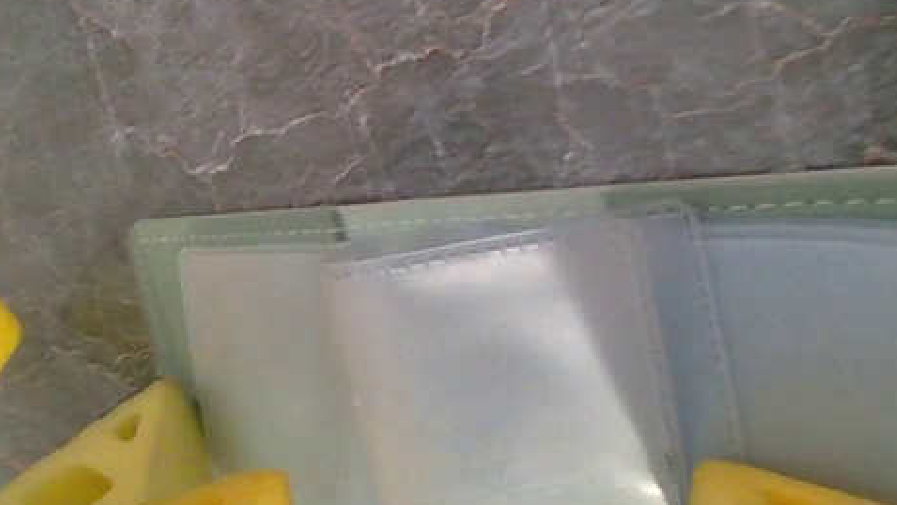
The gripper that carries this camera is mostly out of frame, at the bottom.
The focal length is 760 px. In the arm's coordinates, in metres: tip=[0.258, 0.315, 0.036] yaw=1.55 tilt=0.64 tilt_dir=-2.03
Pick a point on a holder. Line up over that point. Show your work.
Holder: pixel (884, 317)
Spot straight below the gripper: (527, 464)
Offset right in the image ≈ 0.039 m
Offset up in the image ≈ 0.026 m
Image right, in the arm's axes = (cos(yaw), sin(yaw)) = (cos(1.55), sin(1.55)) = (0.021, 1.000)
Image up, in the arm's axes = (-sin(yaw), cos(yaw)) = (-1.000, 0.021)
Move = offset right · image right + offset up · image up = 0.039 · (0.021, 1.000) + 0.026 · (-1.000, 0.021) = (-0.025, 0.040) m
Target = tip + move = (0.258, 0.315) + (-0.025, 0.040) = (0.233, 0.355) m
Length of the move = √((-0.025)² + 0.040²) = 0.047 m
Lined up before moving (within 0.02 m)? 0.047 ≥ 0.02, so no
